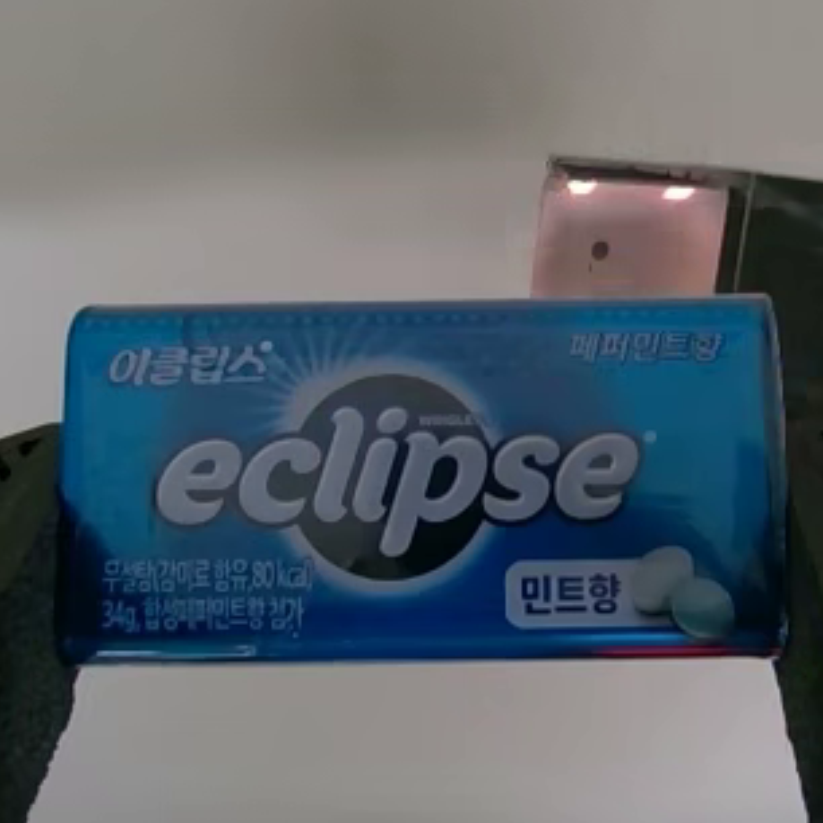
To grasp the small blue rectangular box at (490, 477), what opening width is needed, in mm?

35 mm

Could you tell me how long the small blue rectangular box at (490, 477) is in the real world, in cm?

7.3 cm

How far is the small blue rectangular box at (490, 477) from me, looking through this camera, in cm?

10.5 cm

